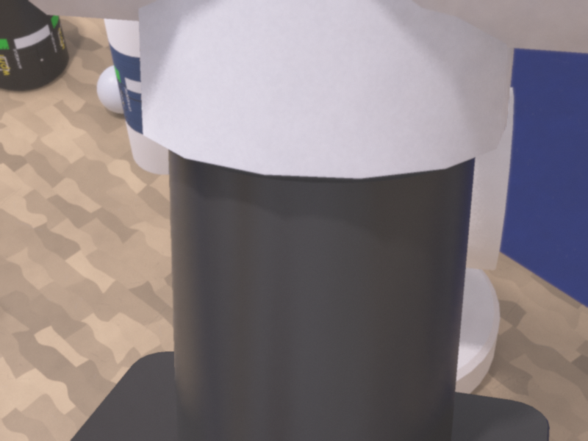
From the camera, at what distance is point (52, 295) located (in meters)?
0.726

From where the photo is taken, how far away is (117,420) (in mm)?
254

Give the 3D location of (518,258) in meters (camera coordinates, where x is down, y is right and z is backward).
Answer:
(0.068, 0.403, -1.856)

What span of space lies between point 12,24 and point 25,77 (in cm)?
5.4

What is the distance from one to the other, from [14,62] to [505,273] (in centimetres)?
43.3

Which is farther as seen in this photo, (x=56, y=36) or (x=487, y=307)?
(x=56, y=36)

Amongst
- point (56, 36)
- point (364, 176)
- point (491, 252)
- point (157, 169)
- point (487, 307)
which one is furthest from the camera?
point (56, 36)

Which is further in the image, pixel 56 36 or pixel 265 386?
pixel 56 36

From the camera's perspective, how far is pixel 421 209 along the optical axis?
20.0 centimetres

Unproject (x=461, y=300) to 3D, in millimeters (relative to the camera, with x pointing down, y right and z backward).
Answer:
(17, 37, -226)

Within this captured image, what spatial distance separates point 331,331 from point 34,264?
1.890 feet

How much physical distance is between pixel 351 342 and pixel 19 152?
0.668m

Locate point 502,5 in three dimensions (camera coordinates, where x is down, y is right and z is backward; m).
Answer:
(-0.036, 0.035, -0.175)

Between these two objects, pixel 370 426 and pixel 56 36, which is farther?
pixel 56 36

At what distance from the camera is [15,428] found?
0.653 m

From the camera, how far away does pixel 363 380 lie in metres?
0.209

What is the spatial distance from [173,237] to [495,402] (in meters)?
0.099

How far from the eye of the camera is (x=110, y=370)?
68.1cm

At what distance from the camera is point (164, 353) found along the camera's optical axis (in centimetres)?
28.6

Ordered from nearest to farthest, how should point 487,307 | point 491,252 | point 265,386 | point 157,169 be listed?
point 265,386 → point 491,252 → point 487,307 → point 157,169

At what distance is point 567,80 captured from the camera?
7.158 ft

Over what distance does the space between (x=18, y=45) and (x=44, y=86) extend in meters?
0.052

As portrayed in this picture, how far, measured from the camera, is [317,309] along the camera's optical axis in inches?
7.94
